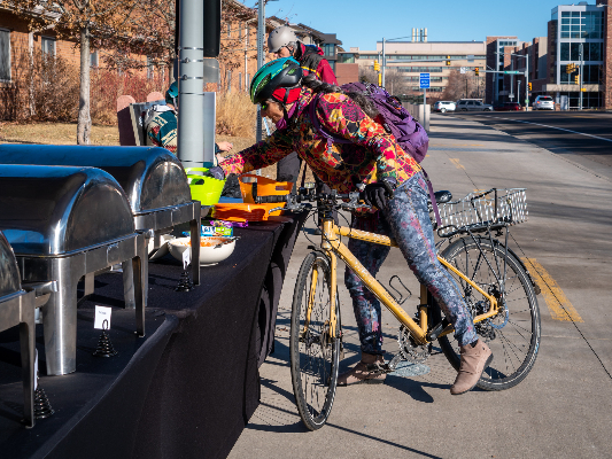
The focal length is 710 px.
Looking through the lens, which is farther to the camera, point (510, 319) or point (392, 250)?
point (392, 250)

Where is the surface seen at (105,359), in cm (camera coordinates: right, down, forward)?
(-51, 33, 178)

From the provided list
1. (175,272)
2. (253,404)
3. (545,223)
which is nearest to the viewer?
(175,272)

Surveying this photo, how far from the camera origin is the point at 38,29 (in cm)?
1845

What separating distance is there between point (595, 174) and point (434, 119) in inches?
1255

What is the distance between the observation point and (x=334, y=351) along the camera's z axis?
3.63 m

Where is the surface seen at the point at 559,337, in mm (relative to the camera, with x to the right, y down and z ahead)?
(1831, 783, 5135)

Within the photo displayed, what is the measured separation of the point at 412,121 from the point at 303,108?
702 millimetres

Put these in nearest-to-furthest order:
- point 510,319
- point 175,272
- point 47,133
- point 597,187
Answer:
point 175,272, point 510,319, point 597,187, point 47,133

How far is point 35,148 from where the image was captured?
2637mm

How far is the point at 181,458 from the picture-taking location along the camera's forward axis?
2.30 metres

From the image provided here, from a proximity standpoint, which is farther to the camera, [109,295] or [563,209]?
[563,209]

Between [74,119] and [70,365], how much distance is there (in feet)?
73.2

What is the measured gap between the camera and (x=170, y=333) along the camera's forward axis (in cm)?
206

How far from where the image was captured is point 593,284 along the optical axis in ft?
21.9

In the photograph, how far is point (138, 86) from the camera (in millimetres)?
24536

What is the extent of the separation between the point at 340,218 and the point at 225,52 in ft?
51.7

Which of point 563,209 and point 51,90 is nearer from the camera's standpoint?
point 563,209

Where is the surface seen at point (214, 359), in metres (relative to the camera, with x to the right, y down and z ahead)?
(-0.34, 0.48, 2.60)

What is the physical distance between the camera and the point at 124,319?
212 centimetres

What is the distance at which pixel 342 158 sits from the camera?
3.62 metres

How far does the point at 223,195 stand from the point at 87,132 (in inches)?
506

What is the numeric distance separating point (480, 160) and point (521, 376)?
50.2 ft
